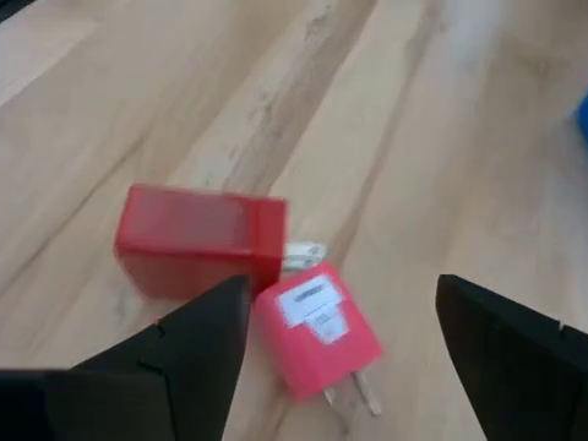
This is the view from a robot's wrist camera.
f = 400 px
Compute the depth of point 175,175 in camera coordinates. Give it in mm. approx. 193 millimeters
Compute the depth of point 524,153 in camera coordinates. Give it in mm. approx. 237 millimeters
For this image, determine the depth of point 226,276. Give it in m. approx. 0.138 meters
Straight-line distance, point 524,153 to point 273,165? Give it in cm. approx. 15.4 centimeters
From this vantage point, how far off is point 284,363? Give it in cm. approx. 12.6 centimeters
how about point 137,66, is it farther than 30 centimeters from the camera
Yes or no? no
